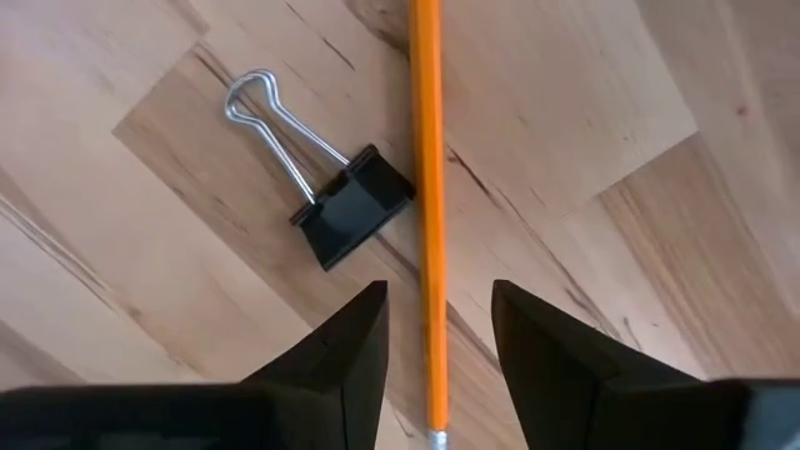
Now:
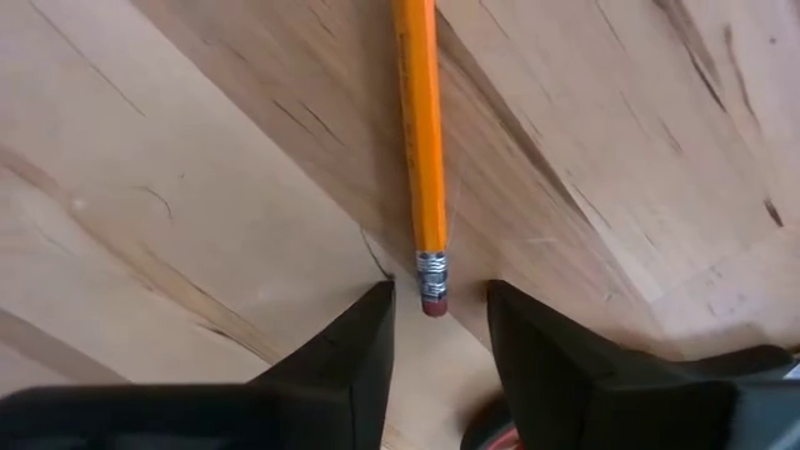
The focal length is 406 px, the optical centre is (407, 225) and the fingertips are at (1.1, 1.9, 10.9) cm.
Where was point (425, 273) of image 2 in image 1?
[434, 442]
